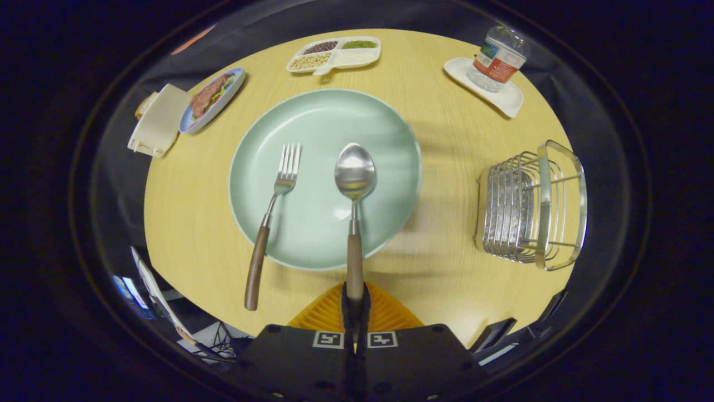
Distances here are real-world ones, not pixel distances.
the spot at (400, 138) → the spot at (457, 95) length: 14.4 cm
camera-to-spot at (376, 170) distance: 17.0 cm
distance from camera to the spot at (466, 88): 18.1 cm
